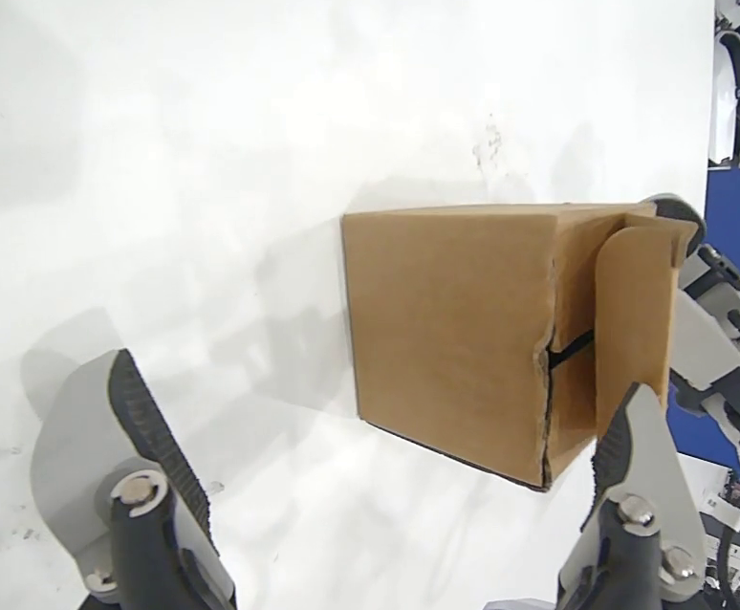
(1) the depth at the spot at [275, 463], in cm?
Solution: Estimated at 16.2 cm.
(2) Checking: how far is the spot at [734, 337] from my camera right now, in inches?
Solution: Close to 6.6 in.
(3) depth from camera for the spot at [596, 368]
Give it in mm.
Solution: The spot at [596, 368] sits about 136 mm away.
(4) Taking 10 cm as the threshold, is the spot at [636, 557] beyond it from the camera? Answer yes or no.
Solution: No
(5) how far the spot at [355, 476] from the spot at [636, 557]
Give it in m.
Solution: Around 0.137 m, point to point.
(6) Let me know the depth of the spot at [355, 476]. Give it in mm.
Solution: About 191 mm.
